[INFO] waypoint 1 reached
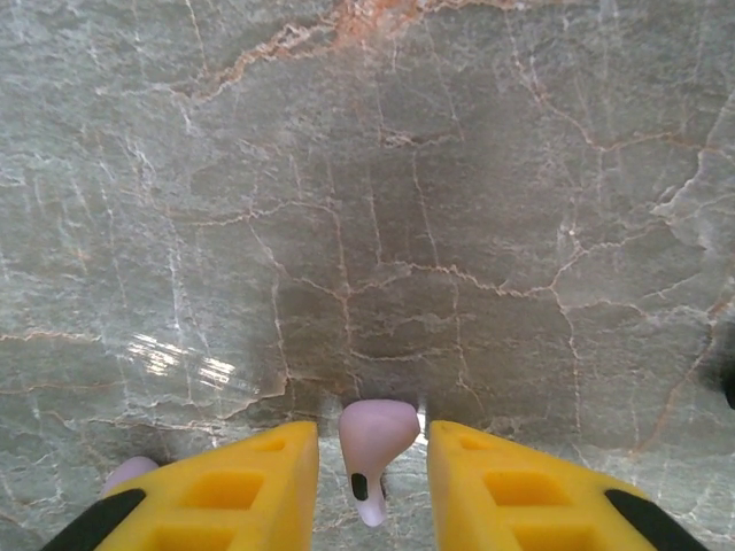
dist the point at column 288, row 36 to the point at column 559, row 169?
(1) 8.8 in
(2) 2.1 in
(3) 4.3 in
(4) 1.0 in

2

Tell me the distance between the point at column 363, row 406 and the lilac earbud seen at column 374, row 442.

0.3 in

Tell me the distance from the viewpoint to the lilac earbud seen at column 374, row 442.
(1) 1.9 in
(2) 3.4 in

2

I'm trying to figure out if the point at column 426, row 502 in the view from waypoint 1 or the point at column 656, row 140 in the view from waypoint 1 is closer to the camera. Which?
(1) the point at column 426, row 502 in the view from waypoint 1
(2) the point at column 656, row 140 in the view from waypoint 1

2

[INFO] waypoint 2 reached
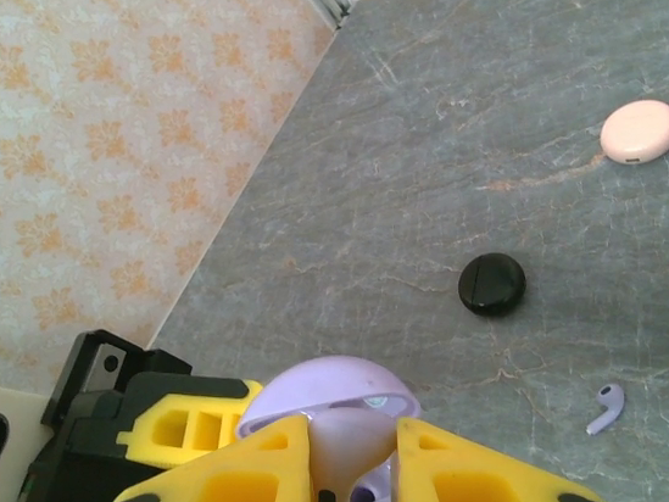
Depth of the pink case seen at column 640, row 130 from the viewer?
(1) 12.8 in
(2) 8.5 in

1

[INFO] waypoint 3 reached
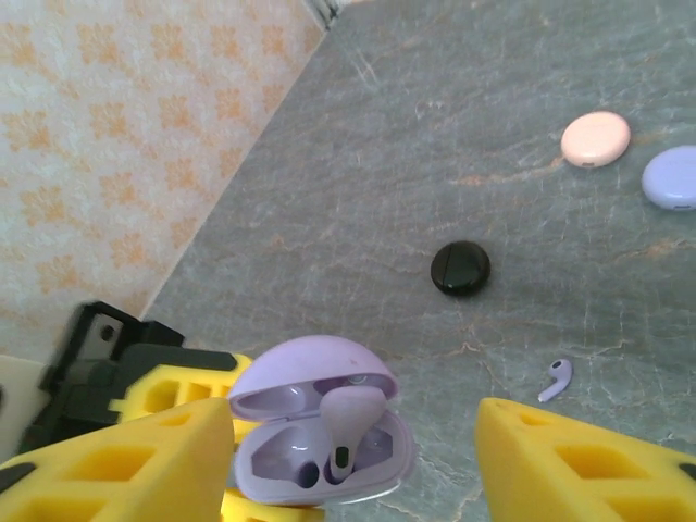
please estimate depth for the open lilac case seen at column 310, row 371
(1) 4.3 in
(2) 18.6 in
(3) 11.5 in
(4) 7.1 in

1

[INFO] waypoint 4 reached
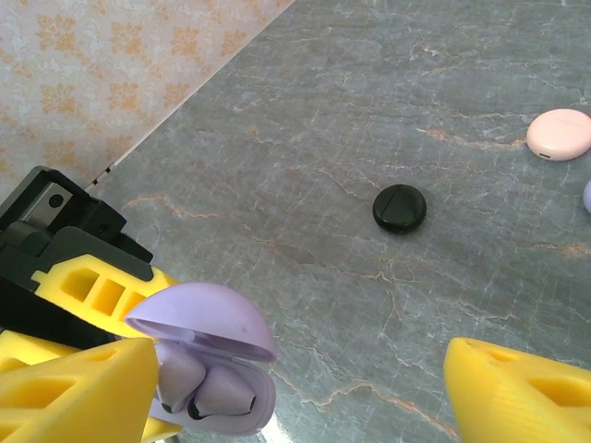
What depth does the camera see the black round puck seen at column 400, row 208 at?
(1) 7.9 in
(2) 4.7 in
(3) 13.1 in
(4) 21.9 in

3

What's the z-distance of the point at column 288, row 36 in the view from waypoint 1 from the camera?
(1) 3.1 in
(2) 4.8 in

1

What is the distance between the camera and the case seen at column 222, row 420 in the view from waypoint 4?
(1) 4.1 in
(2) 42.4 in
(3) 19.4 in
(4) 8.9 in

1

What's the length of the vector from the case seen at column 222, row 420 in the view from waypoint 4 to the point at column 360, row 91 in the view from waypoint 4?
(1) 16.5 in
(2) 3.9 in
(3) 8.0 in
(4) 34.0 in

1

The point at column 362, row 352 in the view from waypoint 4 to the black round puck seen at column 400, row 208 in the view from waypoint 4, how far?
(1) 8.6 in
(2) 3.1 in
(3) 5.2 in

3

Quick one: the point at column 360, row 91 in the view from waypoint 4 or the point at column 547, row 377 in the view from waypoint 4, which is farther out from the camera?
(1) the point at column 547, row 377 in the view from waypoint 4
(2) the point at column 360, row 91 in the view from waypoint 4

2

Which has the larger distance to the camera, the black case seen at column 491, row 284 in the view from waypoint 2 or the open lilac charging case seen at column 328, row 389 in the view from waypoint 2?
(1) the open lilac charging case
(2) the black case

2

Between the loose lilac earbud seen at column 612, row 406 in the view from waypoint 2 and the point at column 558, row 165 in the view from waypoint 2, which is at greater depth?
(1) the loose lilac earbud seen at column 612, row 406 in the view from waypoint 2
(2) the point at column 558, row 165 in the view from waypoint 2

2

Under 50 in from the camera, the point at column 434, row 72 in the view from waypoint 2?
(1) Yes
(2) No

1

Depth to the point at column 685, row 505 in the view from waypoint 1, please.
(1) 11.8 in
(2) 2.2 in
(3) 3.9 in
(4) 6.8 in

3

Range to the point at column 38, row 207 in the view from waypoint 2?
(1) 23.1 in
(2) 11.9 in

1

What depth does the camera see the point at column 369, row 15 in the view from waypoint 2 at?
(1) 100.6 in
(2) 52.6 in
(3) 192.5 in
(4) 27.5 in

4

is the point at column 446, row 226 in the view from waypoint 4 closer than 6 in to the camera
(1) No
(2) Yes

1

